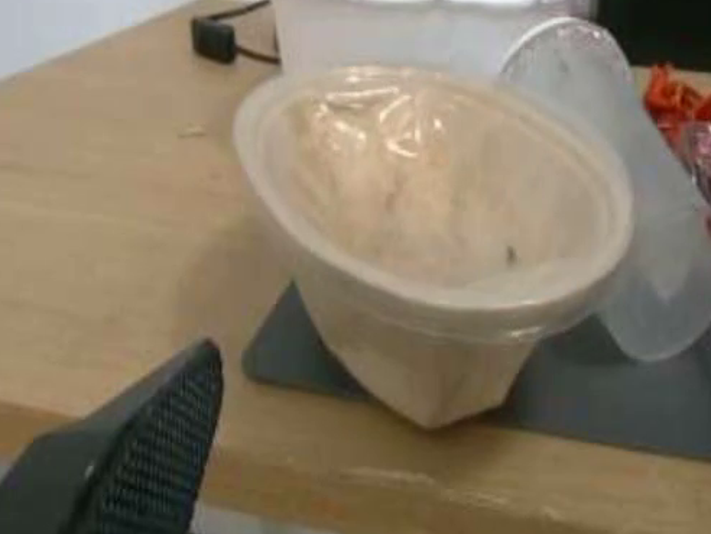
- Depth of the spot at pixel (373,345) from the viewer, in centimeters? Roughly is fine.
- 24 cm.
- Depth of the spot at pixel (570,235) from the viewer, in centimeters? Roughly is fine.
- 25 cm.
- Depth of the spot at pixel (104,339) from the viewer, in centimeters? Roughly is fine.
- 31 cm.
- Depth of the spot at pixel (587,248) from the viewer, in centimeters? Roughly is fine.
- 23 cm.
